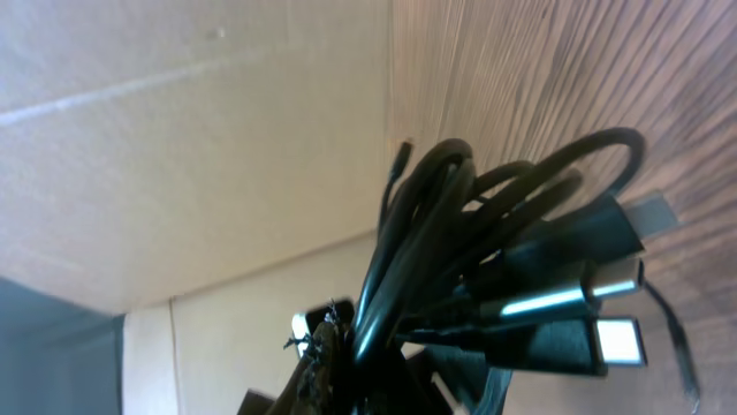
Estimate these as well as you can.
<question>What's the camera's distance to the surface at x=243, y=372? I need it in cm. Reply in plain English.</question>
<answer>The distance from the camera to the surface at x=243, y=372 is 101.8 cm.</answer>
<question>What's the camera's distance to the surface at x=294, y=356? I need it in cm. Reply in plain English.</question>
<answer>The distance from the camera to the surface at x=294, y=356 is 102.7 cm.</answer>
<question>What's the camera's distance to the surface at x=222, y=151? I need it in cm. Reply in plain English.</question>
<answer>The distance from the camera to the surface at x=222, y=151 is 62.4 cm.</answer>
